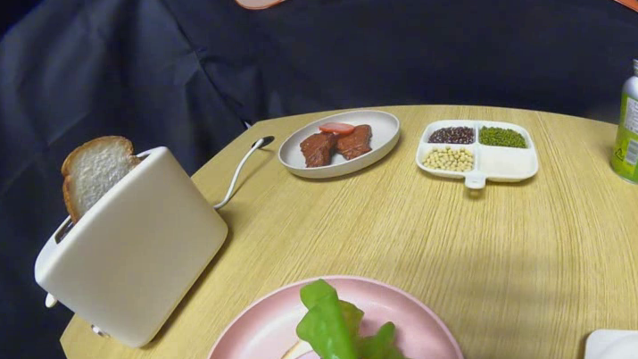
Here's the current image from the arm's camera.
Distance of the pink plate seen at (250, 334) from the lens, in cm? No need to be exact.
20 centimeters

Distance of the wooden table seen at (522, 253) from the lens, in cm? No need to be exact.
21 centimeters

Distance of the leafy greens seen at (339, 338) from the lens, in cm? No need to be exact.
13 centimeters

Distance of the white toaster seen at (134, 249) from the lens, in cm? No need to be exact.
25 centimeters

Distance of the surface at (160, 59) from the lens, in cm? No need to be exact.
83 centimeters

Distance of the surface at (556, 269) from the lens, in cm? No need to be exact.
18 centimeters

